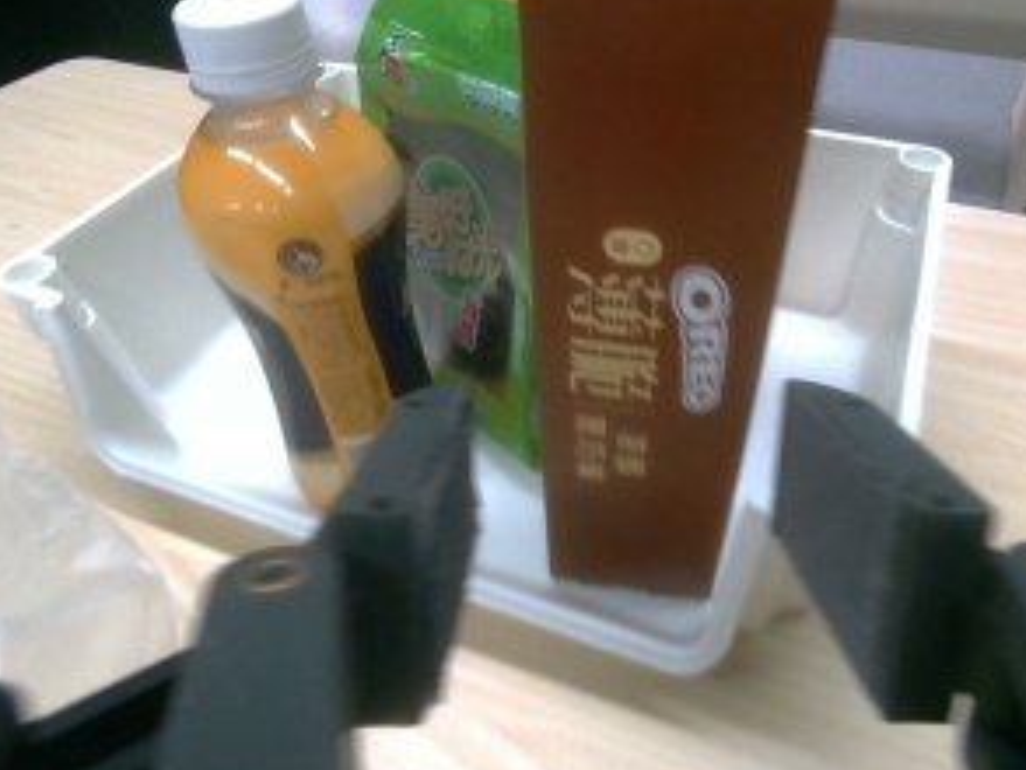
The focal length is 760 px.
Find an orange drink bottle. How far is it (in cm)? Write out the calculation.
Location: (281, 215)
Edge pixels: (212, 271), (402, 188)
Span in the image = √((402 − 212)² + (271 − 188)²) = 207 px
Actual span ≈ 5.4 cm
Depth = focal length × actual span / span in the image = 760 × 5.4 / 207 = 19.8 cm
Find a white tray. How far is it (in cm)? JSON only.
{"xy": [866, 267], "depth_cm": 32.0}
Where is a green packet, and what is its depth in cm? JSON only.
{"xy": [456, 176], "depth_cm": 25.4}
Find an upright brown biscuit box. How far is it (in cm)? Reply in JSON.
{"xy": [667, 232], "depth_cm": 15.6}
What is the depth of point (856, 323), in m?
0.331
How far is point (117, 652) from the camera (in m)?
0.242
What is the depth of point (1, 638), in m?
0.248
